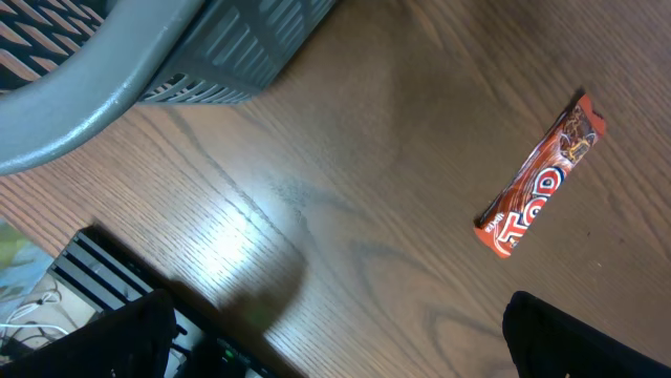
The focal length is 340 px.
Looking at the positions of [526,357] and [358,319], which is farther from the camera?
[358,319]

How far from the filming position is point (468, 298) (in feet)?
1.262

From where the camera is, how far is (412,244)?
1.241 feet

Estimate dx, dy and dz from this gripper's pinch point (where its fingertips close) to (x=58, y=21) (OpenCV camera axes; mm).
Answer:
(-185, -145, 128)

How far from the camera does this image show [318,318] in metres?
0.390

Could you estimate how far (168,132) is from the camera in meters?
0.367

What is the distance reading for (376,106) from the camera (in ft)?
1.185

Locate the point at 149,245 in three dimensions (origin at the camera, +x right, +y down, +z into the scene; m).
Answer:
(-0.214, 0.062, 0.382)

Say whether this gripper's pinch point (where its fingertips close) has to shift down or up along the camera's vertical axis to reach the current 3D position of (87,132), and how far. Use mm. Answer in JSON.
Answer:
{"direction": "up", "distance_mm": 50}

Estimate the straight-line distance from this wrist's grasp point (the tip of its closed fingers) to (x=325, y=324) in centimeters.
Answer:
32.0

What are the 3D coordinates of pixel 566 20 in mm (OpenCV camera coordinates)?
(237, -175, 349)

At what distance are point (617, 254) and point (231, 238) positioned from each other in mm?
432

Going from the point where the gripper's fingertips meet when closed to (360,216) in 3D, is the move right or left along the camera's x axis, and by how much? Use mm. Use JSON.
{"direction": "right", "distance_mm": 25}

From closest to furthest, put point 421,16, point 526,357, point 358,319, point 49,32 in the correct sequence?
1. point 526,357
2. point 49,32
3. point 421,16
4. point 358,319

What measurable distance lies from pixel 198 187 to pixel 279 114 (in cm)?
11.9

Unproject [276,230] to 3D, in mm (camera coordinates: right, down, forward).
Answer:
(-69, 45, 378)

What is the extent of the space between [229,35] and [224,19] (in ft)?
0.056

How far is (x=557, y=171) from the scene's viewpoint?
342 mm

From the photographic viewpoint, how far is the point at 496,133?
0.363 meters

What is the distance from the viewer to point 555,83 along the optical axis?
1.170ft

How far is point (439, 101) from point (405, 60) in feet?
0.185

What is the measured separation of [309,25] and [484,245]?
0.289 m

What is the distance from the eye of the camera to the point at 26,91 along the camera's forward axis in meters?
0.094

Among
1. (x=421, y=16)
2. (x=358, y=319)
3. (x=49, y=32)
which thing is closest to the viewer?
(x=49, y=32)

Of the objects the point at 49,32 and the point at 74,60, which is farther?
the point at 49,32
